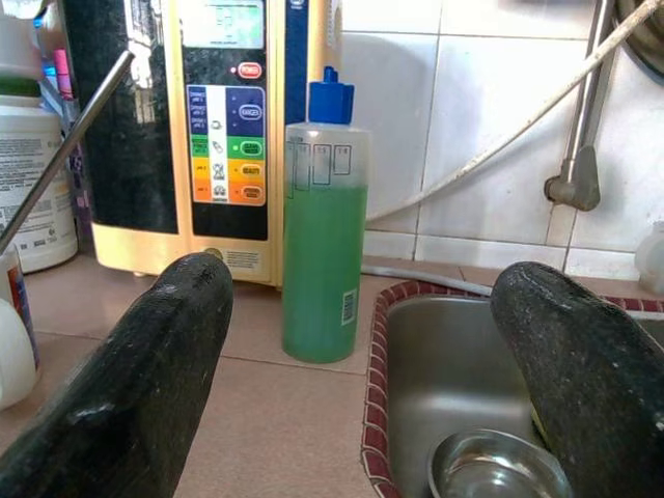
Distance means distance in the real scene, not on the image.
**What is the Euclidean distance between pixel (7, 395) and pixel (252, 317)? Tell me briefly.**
Around 17.6 centimeters, point to point.

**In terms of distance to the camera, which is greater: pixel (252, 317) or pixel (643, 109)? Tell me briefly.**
Pixel (643, 109), it's more distant.

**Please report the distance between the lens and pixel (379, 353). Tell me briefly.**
About 33.4 centimeters.

